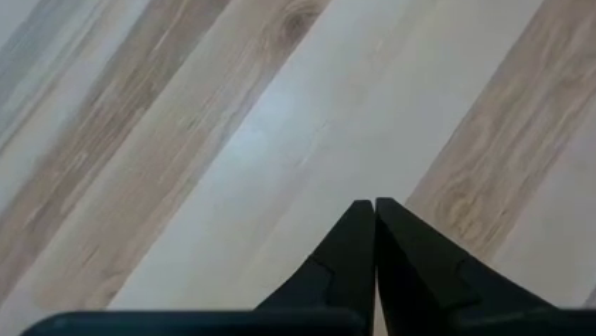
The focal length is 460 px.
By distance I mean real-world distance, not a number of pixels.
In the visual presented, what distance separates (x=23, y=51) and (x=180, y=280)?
0.481 feet

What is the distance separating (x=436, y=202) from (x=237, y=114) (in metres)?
0.10

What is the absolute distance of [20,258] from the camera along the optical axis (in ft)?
0.78

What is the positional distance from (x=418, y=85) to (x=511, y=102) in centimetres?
4.5

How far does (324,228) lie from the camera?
218mm

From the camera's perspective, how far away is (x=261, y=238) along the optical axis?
8.74 inches

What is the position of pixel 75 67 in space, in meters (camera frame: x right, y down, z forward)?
(-0.115, -0.053, 0.242)

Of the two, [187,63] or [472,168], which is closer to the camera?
[472,168]

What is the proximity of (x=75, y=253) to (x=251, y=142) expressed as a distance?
0.10m

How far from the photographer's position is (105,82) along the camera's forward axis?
23.9 cm

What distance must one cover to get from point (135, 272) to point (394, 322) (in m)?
0.17

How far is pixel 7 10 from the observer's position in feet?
0.82

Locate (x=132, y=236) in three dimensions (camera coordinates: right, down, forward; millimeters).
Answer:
(-80, 33, 231)

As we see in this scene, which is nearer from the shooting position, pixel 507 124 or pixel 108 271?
pixel 507 124

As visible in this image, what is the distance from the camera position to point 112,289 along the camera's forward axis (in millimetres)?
230

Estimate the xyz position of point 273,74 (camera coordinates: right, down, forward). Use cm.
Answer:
(-1.2, -4.7, 22.7)

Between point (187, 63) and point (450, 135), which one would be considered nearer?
point (450, 135)

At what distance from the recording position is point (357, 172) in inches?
8.58

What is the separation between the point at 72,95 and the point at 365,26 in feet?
0.51

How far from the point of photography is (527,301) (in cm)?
5.9

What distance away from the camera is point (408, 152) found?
0.706 feet
